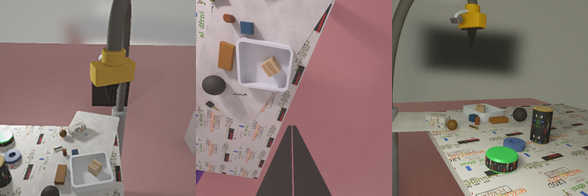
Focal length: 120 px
[request] the depth at the tray at x=258, y=56? Tell me briefly.
[reply] Depth: 15.7 inches.
[request] The ball at x=214, y=85 is how far from the camera? Tell me briefly.
[reply] The camera is 15.2 inches from the ball at x=214, y=85.
[request] From the viewpoint of this shot, is the key at x=211, y=105 under 40 inches away? Return a boolean.
[reply] True
[request] Give me the range from the camera to the cylinder at x=229, y=18. Tell me briefly.
[reply] Roughly 12.7 inches.
[request] Report the depth difference of the spot at x=366, y=113 with respect to the spot at x=364, y=16. Tell me briefly.
[reply] The spot at x=366, y=113 sits 23.1 inches further back.
[request] What is the distance between the camera and the block at x=271, y=66? Tell me briefly.
[reply] Approximately 14.7 inches.
